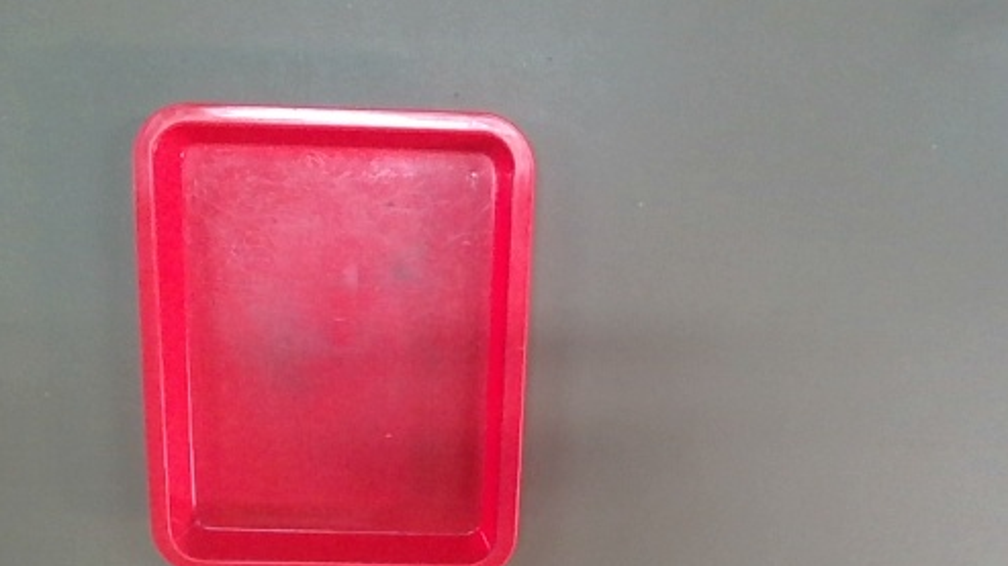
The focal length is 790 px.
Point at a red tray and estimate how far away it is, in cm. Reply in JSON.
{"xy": [338, 254], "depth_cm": 56.2}
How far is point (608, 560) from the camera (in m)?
0.617
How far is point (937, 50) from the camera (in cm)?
54.4
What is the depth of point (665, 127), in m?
0.551
